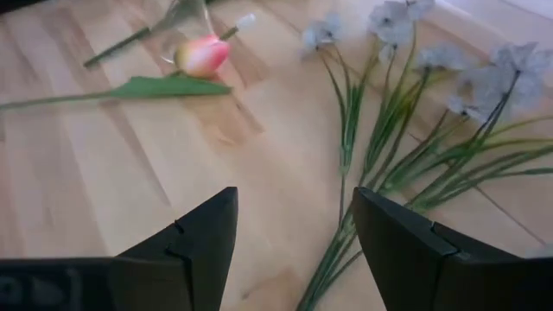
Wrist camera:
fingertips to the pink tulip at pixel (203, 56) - 17.3 cm
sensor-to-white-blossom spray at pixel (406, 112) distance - 22.7 cm
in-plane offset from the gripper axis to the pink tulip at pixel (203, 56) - left 7.0 cm, up 4.8 cm
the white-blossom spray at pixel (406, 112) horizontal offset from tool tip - right 9.6 cm
